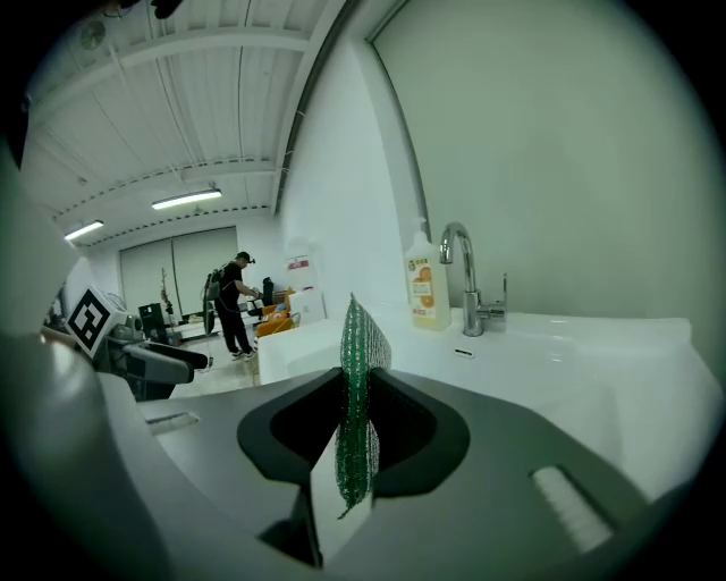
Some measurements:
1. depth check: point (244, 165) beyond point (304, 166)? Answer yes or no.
Yes.
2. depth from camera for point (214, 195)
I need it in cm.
199 cm.
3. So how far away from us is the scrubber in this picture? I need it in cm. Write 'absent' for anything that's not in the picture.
11 cm.
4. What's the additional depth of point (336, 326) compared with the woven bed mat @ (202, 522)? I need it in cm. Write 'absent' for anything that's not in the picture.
absent
